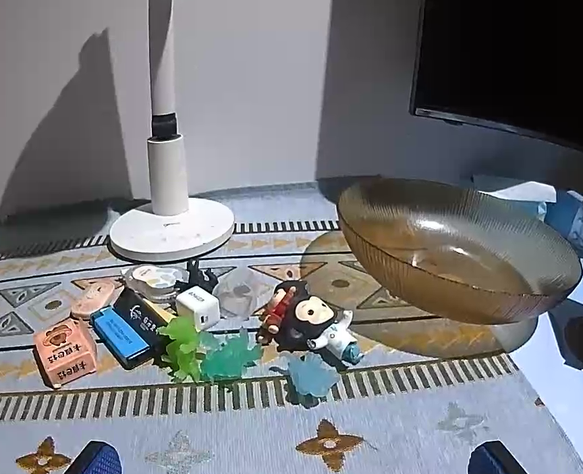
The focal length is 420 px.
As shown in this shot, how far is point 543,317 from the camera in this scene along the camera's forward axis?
387 mm

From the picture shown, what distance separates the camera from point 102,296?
37.3 cm

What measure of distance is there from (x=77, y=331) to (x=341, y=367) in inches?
8.67

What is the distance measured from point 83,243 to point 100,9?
318 mm

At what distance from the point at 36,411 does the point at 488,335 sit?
1.306 feet

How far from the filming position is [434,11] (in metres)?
0.428

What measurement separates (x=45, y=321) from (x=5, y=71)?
380mm

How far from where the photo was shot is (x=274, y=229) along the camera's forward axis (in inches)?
20.78

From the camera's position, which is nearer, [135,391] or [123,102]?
[135,391]

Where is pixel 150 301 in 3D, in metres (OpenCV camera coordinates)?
(-0.135, 0.058, 0.381)

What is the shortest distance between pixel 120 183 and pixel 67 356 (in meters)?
0.342

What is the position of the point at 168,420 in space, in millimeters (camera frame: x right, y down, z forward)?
(-86, 123, 258)

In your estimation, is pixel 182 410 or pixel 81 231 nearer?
pixel 182 410

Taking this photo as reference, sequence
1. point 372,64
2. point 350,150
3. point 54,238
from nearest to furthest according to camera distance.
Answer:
point 54,238, point 372,64, point 350,150

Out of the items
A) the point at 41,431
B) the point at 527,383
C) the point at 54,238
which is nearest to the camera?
the point at 41,431

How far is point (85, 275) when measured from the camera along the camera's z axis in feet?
1.390

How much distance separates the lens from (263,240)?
49.8 cm

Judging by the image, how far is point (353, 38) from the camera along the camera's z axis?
0.530 m

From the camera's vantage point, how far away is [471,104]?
48.5cm

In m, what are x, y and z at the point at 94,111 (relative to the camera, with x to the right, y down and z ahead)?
(-0.267, -0.186, 0.517)

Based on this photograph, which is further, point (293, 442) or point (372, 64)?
point (372, 64)

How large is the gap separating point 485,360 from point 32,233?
0.586m

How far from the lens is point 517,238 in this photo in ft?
1.545
